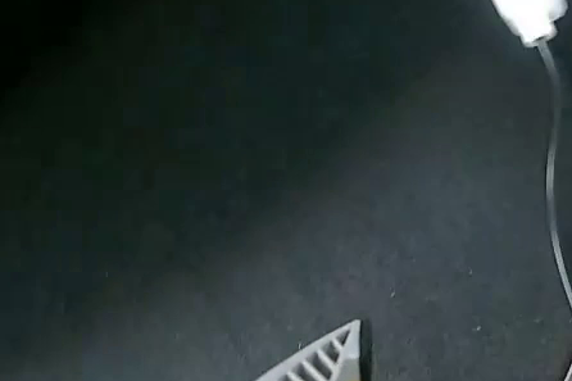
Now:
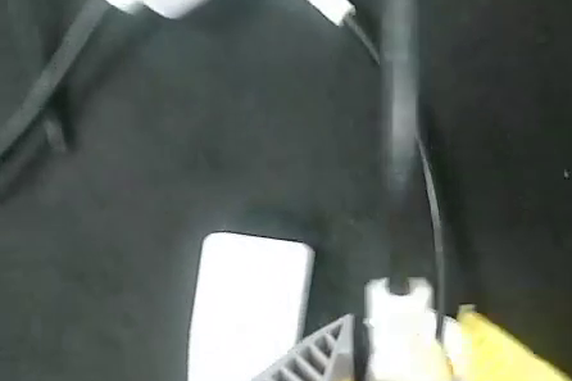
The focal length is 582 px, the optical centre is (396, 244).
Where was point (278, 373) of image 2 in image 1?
on the gripper
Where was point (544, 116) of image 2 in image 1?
out of view
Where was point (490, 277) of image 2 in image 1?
out of view
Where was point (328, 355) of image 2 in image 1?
on the gripper
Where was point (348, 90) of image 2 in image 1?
out of view
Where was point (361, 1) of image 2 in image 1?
out of view
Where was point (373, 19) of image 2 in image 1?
out of view
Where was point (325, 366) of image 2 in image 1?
on the gripper
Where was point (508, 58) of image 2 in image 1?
out of view
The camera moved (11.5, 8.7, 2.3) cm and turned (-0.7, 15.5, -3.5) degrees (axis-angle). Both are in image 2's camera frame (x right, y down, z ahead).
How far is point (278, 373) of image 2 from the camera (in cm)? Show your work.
In image 1: it moves with the camera, so can't triangulate
Depth: about 10.8 cm
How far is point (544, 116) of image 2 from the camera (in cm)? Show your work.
In image 1: out of view, so can't triangulate
Depth: about 19.4 cm
